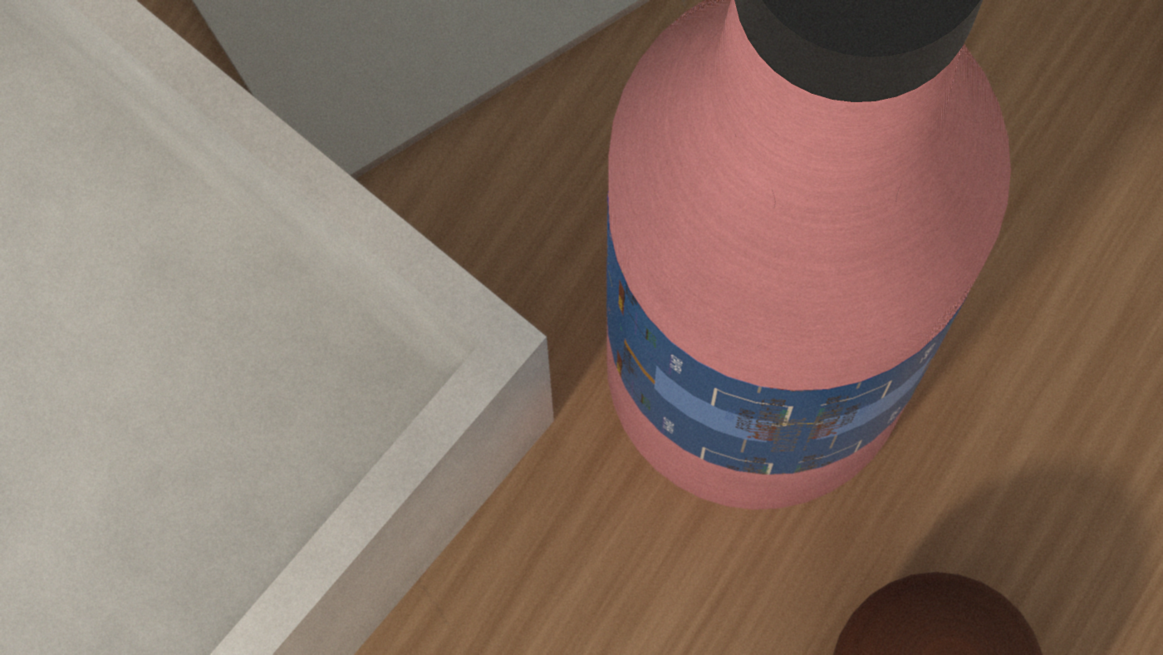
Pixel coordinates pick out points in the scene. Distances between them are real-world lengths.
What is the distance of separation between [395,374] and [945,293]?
167mm

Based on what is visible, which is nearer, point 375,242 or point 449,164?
point 375,242

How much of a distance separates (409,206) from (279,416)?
0.165 feet

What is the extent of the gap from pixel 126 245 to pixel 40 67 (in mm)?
42

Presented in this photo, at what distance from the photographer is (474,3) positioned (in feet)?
1.81

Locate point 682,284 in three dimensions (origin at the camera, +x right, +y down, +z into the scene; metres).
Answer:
(0.015, -0.006, 0.396)

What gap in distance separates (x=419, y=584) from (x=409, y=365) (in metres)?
0.04

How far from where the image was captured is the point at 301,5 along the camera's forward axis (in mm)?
553

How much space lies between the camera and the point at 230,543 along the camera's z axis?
53.0 centimetres

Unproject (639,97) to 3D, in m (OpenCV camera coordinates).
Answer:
(0.008, -0.034, 0.398)

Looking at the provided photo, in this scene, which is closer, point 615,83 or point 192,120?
point 192,120

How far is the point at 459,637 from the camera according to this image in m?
0.53

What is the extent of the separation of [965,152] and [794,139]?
1.62 inches

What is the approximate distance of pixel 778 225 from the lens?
0.37 m

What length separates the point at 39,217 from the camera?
0.55m

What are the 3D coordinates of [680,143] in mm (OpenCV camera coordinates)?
(14, -26, 380)

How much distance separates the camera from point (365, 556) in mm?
464

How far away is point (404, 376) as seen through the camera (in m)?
0.54

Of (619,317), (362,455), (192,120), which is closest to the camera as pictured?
(619,317)

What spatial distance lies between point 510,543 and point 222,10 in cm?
12.4

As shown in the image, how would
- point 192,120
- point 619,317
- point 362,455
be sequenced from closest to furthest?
point 619,317, point 192,120, point 362,455

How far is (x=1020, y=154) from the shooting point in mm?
550

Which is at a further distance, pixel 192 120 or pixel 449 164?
pixel 449 164
